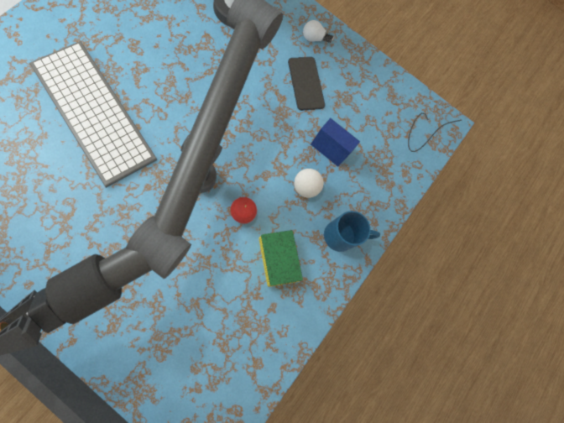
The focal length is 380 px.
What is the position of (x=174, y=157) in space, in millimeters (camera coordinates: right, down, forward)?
(-251, -127, 873)

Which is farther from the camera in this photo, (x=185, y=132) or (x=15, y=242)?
(x=185, y=132)

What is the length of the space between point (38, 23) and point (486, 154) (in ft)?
6.63

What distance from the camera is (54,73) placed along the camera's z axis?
2.773 feet

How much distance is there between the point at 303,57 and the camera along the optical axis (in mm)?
1011

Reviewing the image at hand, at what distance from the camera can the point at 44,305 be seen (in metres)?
0.42

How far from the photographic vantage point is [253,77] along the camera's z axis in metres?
0.97

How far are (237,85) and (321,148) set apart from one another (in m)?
0.47

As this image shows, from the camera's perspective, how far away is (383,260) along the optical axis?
5.851 feet

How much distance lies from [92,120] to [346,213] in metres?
0.61

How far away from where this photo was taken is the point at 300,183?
866 millimetres

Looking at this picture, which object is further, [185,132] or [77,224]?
[185,132]

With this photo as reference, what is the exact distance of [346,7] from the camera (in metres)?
2.13

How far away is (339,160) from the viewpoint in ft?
3.05

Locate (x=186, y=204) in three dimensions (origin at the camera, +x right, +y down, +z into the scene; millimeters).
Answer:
(-118, -9, 461)

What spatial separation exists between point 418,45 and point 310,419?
76.58 inches

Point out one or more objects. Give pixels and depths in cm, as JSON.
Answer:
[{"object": "ball", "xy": [309, 183], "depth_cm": 85.9}, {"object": "keyboard", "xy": [93, 113], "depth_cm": 84.0}, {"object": "mug", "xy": [349, 231], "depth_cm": 91.4}, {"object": "bulb", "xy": [316, 32], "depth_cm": 99.8}]
